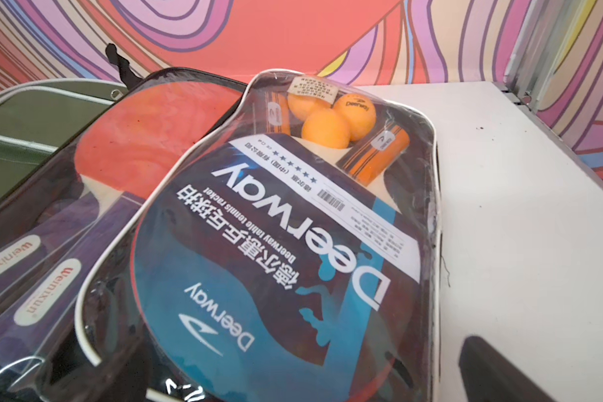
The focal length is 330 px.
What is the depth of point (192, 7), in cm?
39.7
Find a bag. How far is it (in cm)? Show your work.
Pixel: (270, 266)
Edges: (98, 260), (437, 269)
Size in the image = √((437 - 98)² + (269 - 260)²) = 339 px
Real size ≈ 18.2 cm
Distance = focal length · real size / size in the image = 330 · 18.2 / 339 = 17.7 cm
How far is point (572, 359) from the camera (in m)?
0.181
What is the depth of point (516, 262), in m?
0.227
